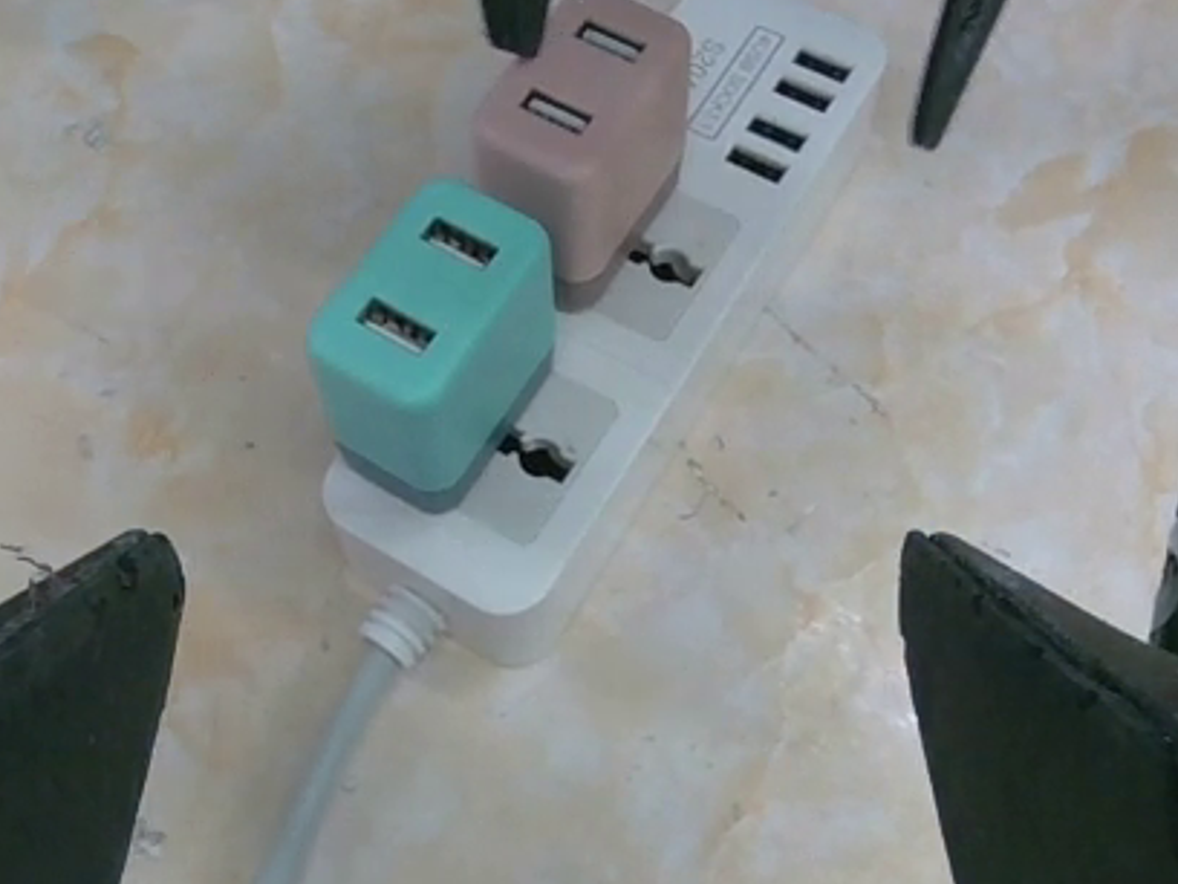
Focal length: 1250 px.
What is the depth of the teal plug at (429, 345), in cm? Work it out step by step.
Physical size: about 5.0 cm
Edges: (353, 461), (518, 213)
Size in the image = sqrt((518 - 353)^2 + (461 - 213)^2) = 298 px
Depth = focal length * physical size / size in the image = 1250 * 5.0 / 298 = 21.0 cm
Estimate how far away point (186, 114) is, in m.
0.313
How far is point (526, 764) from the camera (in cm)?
23.9
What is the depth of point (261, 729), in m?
0.244
